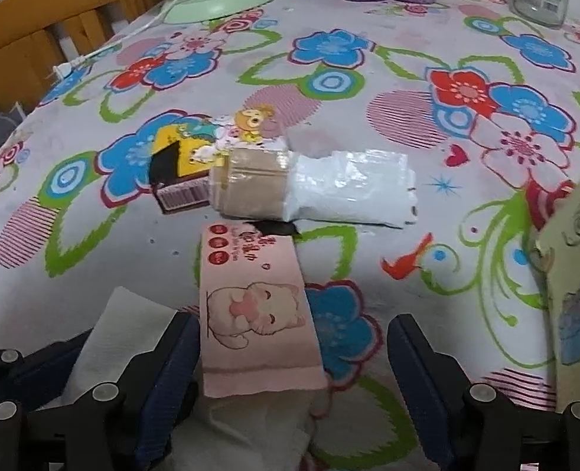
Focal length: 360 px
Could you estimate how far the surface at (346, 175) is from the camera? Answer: 15.9 centimetres
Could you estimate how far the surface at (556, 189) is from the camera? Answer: 16.8 centimetres
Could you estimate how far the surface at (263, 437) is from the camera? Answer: 10.2 centimetres
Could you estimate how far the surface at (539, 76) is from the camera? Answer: 24.1 centimetres
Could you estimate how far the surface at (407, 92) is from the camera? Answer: 23.3 centimetres
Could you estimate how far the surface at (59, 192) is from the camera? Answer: 21.9 centimetres
